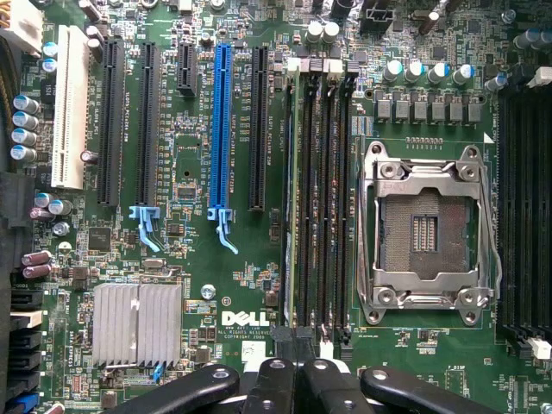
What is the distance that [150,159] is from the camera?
18.6cm

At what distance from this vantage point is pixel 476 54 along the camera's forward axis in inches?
7.80

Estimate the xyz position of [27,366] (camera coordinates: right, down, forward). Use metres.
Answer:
(-0.132, 0.083, 0.178)

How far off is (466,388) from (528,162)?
13.5 centimetres

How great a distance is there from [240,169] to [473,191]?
0.131 metres

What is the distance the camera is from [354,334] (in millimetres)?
192

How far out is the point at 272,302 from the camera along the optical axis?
0.190m

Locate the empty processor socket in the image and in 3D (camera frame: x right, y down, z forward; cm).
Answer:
(427, 232), at (8.6, 1.2, 19.2)

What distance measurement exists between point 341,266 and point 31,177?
177 millimetres

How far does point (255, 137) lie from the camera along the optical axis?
18.9cm

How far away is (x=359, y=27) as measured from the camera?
0.646ft

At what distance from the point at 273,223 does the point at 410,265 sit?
0.264 ft

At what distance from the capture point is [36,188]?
185 millimetres

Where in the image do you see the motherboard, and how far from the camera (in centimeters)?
[190, 258], 19.0 centimeters

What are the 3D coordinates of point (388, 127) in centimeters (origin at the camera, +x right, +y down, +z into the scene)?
(6.5, -4.8, 19.5)

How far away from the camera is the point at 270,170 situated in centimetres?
19.3
